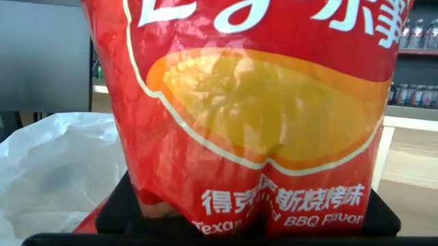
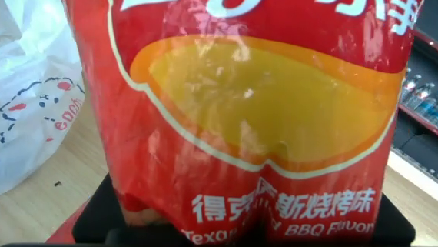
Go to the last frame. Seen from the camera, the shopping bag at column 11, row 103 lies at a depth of 6.7 inches.
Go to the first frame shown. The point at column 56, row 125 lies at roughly 13.3 inches from the camera.
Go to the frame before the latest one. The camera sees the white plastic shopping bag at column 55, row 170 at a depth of 15.6 inches.
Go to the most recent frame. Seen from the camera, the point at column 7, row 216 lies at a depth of 6.9 inches.
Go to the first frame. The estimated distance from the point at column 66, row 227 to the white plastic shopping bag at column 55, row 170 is 4.4 inches.
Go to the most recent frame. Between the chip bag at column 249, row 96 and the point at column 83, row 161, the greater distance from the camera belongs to the point at column 83, row 161.
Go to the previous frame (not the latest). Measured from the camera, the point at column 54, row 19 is 22.0 inches away.
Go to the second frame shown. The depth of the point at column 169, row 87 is 2.0 inches.
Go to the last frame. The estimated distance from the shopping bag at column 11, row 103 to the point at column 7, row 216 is 3.2 inches.
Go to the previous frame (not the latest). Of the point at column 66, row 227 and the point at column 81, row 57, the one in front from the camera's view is the point at column 66, row 227.
